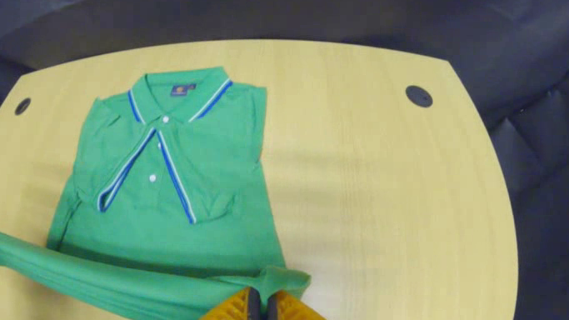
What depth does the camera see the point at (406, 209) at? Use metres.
approximately 0.318 m
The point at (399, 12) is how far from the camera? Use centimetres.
approximately 39.8 cm
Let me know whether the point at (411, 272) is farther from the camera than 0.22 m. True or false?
true
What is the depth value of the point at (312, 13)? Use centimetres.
approximately 42.7 cm
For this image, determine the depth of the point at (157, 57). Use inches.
approximately 18.1 in
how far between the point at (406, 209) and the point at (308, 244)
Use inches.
approximately 5.5 in
